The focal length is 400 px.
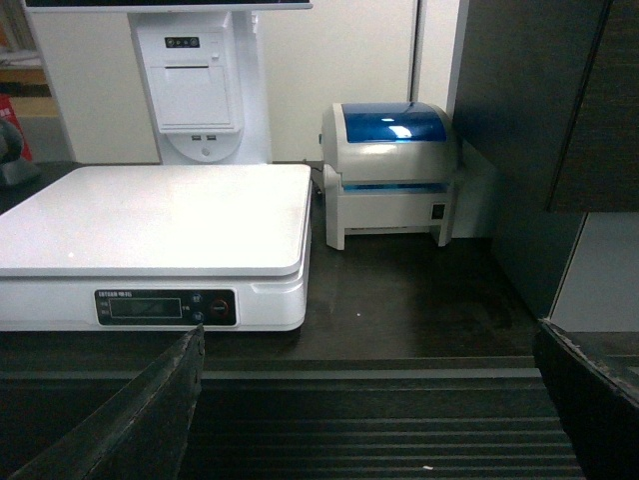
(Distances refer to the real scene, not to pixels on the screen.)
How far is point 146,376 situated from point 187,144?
632 mm

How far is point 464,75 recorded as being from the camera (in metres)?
0.49

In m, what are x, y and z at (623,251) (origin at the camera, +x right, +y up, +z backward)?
(0.256, -0.002, -0.345)

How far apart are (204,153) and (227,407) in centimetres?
42.1

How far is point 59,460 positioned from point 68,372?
38.0cm

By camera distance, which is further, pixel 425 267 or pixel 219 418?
pixel 425 267

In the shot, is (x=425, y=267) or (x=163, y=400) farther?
(x=425, y=267)

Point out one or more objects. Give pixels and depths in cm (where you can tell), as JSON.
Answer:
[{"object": "counter", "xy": [399, 301], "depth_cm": 46.3}, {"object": "scale", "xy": [161, 214]}]

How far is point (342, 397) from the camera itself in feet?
1.32

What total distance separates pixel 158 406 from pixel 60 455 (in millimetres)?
17

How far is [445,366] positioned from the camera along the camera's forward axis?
0.39m

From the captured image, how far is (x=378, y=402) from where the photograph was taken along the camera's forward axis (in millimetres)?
408

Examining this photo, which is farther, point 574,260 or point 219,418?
point 219,418

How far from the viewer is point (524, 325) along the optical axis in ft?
1.38

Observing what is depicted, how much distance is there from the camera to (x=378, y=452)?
1.440ft

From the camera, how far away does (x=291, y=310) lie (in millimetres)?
384

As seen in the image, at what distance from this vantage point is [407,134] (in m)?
0.50

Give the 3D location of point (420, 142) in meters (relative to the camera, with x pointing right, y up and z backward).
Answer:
(0.117, 0.131, -0.494)
